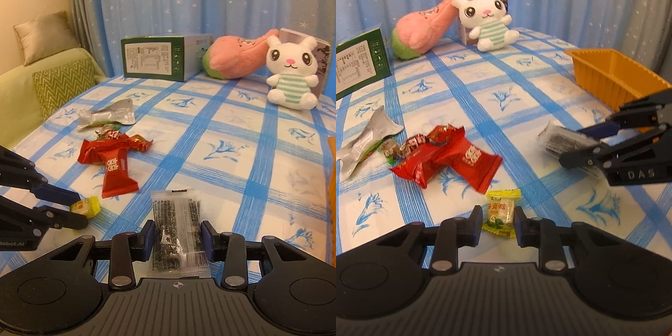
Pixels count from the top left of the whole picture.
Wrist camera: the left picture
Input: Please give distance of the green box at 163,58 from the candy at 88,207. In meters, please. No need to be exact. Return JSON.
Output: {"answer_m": 0.43}
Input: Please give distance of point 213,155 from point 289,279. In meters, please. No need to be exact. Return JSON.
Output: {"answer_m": 0.22}
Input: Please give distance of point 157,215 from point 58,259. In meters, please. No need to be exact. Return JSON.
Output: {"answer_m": 0.09}
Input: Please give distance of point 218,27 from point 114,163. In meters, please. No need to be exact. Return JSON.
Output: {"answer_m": 0.76}
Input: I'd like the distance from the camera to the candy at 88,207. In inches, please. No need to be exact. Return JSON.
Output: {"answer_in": 7}
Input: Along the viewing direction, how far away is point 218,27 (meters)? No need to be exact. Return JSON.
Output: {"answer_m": 0.63}
